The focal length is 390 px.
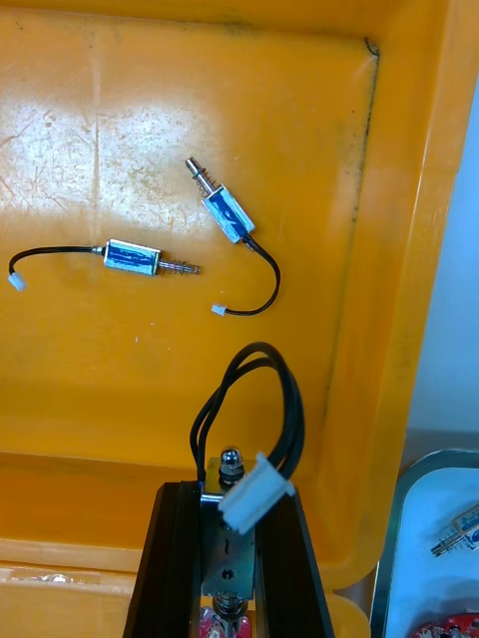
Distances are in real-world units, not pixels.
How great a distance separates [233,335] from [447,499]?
18.9 centimetres

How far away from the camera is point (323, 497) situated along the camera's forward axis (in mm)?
247

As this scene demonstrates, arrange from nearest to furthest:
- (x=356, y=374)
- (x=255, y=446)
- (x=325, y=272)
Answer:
(x=356, y=374) < (x=325, y=272) < (x=255, y=446)

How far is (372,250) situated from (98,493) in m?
0.215

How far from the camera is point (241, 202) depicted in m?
0.229

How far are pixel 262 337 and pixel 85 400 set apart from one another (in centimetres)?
12.4

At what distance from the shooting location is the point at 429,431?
0.259m

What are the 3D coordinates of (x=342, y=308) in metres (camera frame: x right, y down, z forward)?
(0.069, -0.001, 0.241)

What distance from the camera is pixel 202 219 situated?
0.758 feet

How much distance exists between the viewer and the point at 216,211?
0.217 meters

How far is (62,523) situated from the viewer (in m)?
0.216

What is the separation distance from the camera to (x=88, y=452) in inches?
10.43

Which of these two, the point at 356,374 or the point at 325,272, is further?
the point at 325,272

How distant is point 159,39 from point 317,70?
8.9cm

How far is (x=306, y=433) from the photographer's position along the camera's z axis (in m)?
0.261

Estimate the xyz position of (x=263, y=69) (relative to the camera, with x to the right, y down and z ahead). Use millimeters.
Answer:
(19, -132, 214)

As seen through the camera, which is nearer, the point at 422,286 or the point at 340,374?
the point at 422,286

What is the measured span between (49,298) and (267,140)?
0.162 meters

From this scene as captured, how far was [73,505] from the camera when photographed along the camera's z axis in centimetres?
22.8

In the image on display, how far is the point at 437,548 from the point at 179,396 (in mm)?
213

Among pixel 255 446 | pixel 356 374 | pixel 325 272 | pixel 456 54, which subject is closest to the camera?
pixel 456 54

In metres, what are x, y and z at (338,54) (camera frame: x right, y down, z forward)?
(0.060, -0.140, 0.213)
